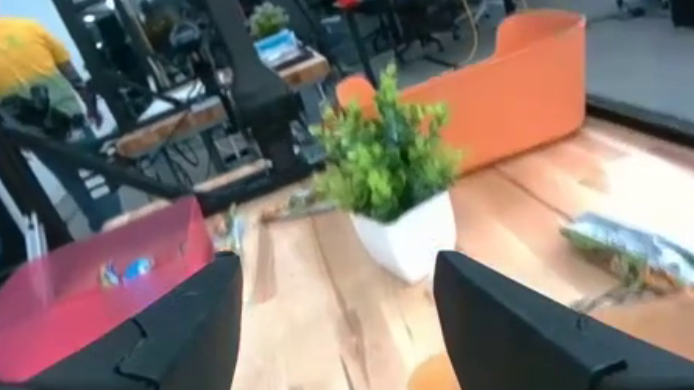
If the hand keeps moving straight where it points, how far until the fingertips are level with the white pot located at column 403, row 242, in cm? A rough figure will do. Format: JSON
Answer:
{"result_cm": 27}
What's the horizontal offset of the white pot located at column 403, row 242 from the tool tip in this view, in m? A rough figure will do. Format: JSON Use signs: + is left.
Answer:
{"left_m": -0.07}
